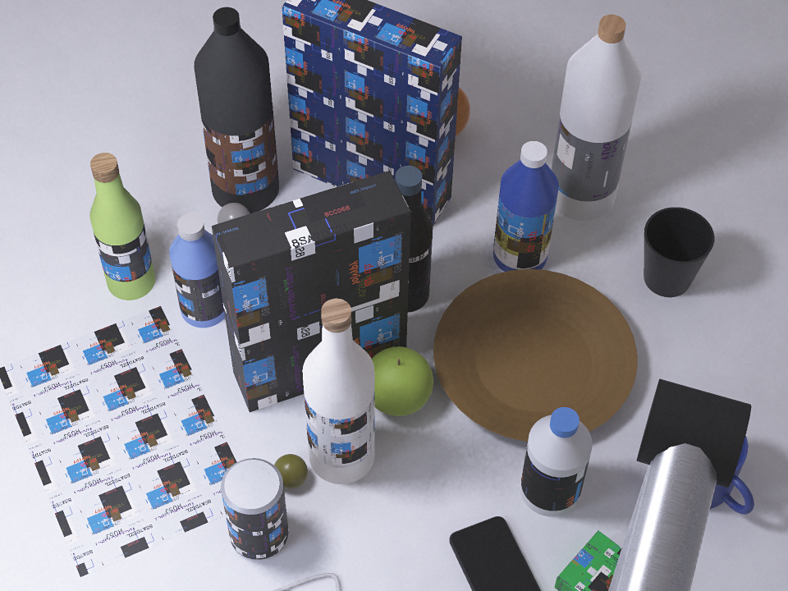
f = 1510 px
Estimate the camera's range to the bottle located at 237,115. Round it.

About 1.8 m.

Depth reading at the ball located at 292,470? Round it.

About 1.7 m.

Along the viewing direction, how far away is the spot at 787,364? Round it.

About 1.8 m.

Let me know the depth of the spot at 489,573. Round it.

About 1.7 m.

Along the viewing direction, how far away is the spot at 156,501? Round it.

About 1.7 m.

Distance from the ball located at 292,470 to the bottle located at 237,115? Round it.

About 0.4 m.

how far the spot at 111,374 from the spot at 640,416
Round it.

About 0.6 m.

